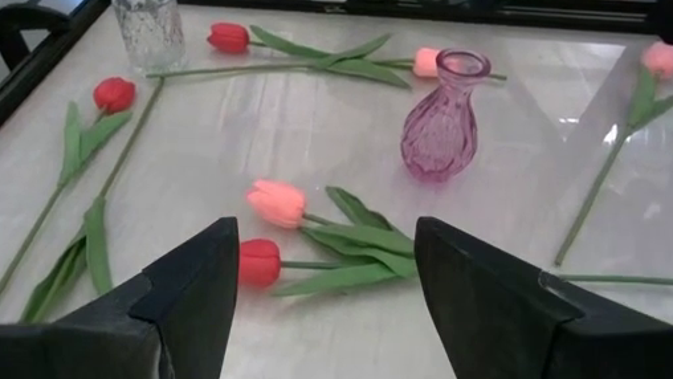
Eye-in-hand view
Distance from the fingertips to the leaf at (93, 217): 10.9 inches.
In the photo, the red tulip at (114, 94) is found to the left of the gripper.
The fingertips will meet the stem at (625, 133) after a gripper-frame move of 12.4 inches right, 2.2 inches down and 11.8 inches forward.
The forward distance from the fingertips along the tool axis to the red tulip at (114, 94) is 12.9 inches.
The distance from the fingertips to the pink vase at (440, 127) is 9.9 inches.
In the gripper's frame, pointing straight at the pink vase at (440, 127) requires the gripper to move down.
